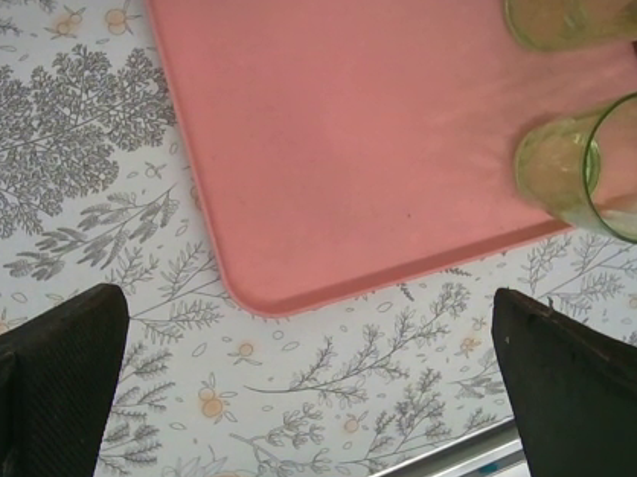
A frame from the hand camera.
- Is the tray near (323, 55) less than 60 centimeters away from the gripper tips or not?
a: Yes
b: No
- a
